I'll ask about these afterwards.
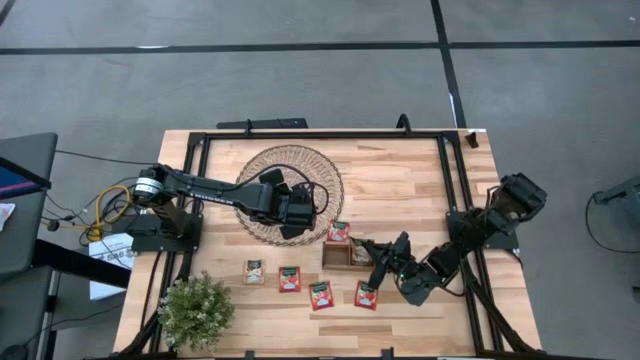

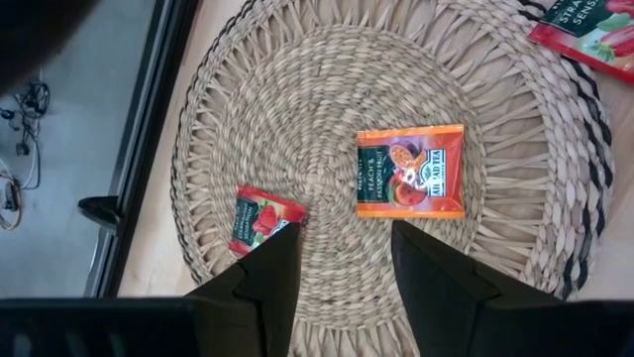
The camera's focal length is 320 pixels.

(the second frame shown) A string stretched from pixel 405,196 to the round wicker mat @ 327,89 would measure 11 centimetres.
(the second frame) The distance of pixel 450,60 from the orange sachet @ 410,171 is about 8 centimetres.
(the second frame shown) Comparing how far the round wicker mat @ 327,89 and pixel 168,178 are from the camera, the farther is pixel 168,178.
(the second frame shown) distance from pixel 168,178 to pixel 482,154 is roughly 32 centimetres
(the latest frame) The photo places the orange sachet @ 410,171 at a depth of 23 centimetres.
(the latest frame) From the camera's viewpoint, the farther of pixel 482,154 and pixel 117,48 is pixel 117,48.
